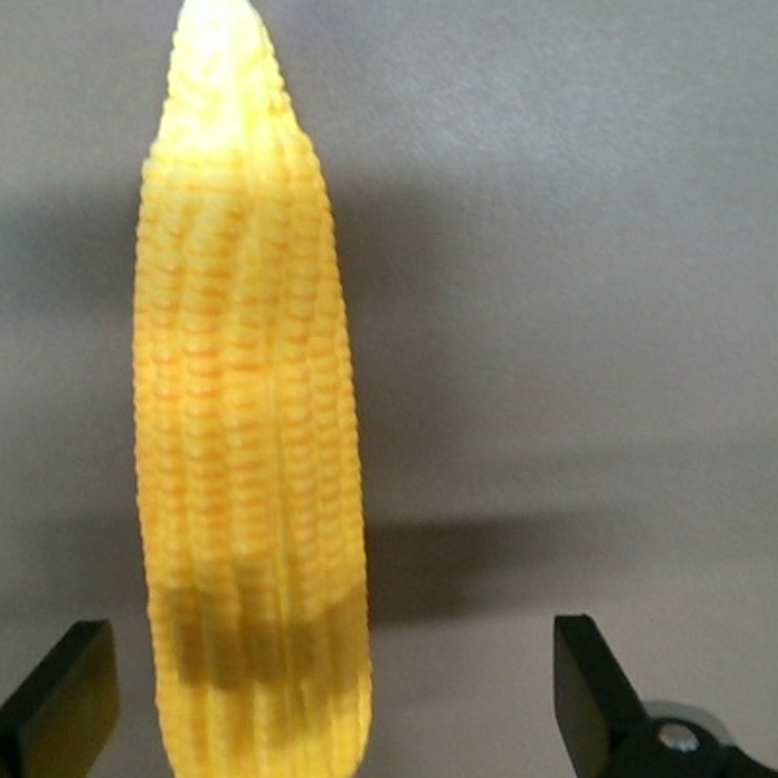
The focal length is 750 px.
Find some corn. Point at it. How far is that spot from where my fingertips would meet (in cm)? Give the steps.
Where the fingertips would meet: at (337, 626), depth ≈ 16.4 cm
Corn: at (245, 466), depth ≈ 14.5 cm
Ahead = object depth - fingertip depth = 14.5 - 16.4 = -1.9 cm
Right of the fingertips ≈ -1.7 cm
Down from the fingertips ≈ -3.8 cm
Straight-line distance = √(ahead² + right² + down²) = √((-1.9)² + (-1.7)² + (-3.8)²) = 4.6 cm
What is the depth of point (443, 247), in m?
0.18
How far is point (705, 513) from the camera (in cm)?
19.1
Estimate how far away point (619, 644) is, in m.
0.20
